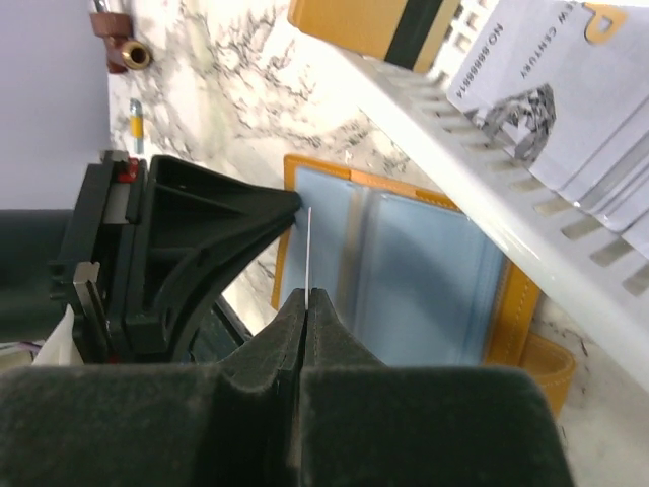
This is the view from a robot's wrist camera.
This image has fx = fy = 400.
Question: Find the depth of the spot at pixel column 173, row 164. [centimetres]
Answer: 20 cm.

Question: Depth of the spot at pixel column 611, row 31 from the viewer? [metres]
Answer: 0.10 m.

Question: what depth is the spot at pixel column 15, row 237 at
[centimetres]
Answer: 15 cm.

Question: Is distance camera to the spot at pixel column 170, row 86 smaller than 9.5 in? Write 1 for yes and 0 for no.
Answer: 0

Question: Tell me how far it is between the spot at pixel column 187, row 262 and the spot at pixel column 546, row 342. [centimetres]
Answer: 14 cm.

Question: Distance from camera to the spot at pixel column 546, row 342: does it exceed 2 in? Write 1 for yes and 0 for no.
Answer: 1

